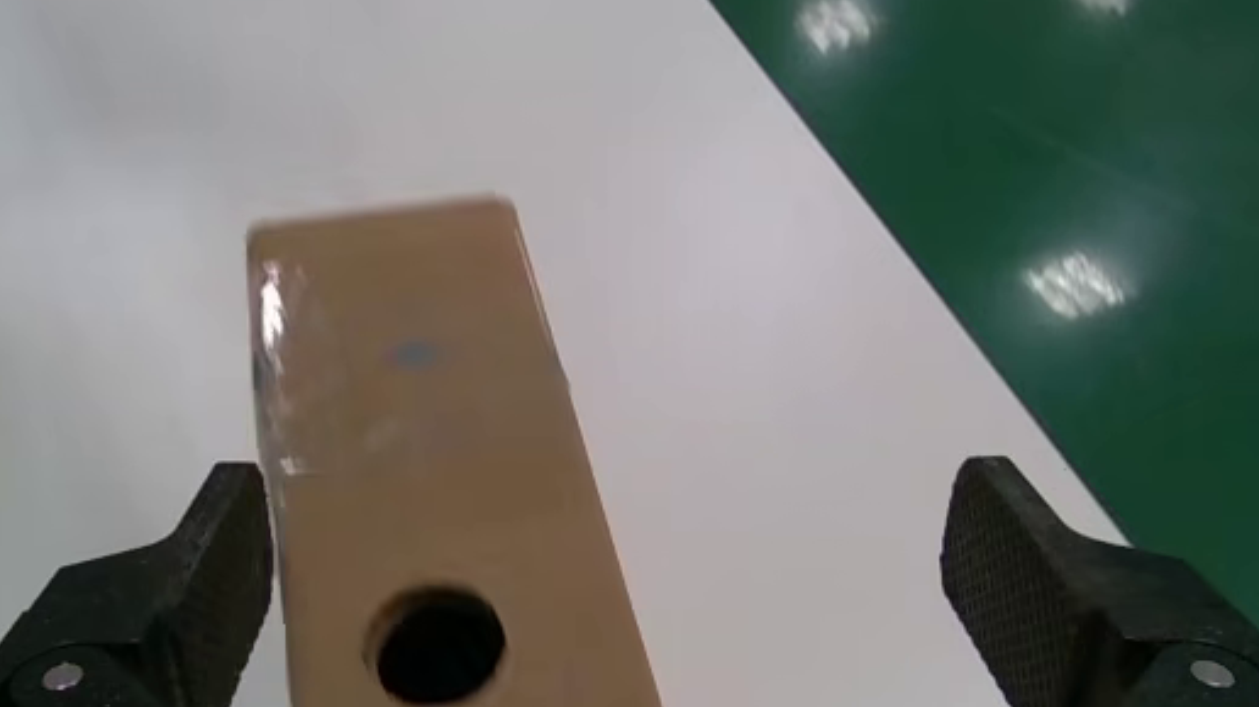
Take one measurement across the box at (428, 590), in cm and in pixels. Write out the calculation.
Real size: about 5.1 cm
Endpoints: (285, 633), (611, 536)
Size in pixels = sqrt((611 - 285)^2 + (633 - 536)^2) = 340 px
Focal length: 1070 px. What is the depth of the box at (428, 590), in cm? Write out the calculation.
Depth = focal length * real size / size in pixels = 1070 * 5.1 / 340 = 16.1 cm
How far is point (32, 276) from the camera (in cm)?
49.5
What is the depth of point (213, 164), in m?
0.545
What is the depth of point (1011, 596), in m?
0.132
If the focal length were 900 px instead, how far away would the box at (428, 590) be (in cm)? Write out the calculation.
Depth = focal length * real size / size in pixels = 900 * 5.1 / 340 = 13.5 cm
